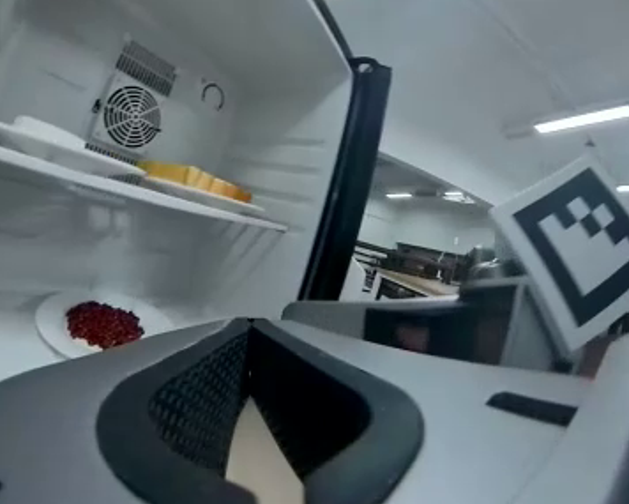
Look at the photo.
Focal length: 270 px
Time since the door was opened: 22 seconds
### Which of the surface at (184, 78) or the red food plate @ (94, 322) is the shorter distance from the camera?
the red food plate @ (94, 322)

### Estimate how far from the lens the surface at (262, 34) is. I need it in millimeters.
roughly 254 mm

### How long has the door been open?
The door has been open for 22 seconds.

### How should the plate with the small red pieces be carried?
Keep it level so nothing spills.

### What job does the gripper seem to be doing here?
It seems to be putting plates of food into a fridge or taking them out.

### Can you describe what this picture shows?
A gripper is in front of an open fridge-like cabinet holding white plates, one with small dark red pieces and another with yellow food, with a kitchen-like room and a black-and-white square marker to the right.

